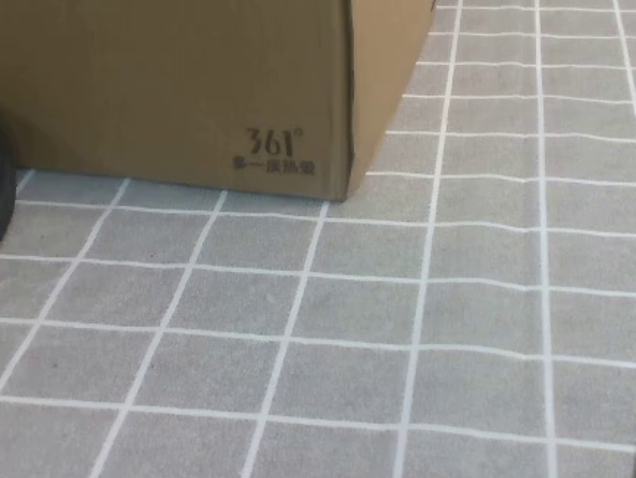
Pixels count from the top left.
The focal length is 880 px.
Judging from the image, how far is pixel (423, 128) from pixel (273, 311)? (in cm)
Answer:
~15.3 cm
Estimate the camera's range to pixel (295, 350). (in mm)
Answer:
~324 mm
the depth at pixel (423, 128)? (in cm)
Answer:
~44.9 cm
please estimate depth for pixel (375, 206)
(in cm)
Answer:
~39.6 cm
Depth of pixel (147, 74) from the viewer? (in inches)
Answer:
~15.6 in
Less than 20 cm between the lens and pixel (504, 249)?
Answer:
No
